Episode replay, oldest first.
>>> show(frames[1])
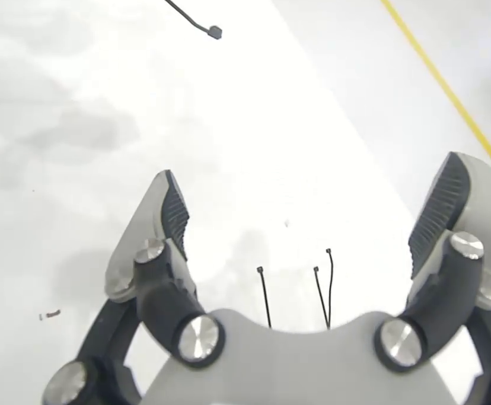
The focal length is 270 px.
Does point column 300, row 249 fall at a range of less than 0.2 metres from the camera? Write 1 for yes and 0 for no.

0

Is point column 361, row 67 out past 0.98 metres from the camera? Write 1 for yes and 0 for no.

1

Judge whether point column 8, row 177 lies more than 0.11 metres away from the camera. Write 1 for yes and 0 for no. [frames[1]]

1

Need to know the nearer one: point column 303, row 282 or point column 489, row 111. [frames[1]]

point column 303, row 282

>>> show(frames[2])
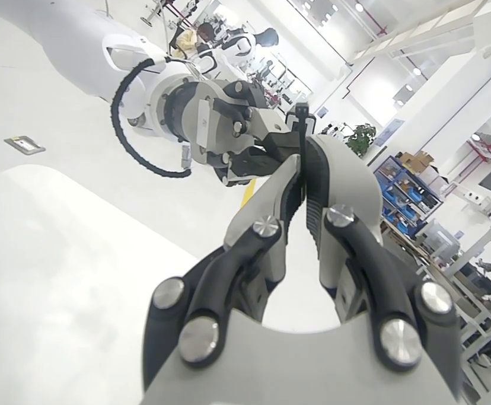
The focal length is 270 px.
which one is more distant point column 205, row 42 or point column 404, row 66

point column 404, row 66

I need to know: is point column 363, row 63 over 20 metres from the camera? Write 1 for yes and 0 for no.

0

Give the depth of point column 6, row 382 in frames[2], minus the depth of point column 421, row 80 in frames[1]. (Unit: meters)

-1.07 metres

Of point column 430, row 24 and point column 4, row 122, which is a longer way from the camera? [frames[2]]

point column 430, row 24

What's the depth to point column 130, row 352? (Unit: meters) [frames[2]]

0.50 metres

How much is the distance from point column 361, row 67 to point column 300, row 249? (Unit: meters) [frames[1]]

1.48 metres

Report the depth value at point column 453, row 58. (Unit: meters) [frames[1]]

1.63 metres

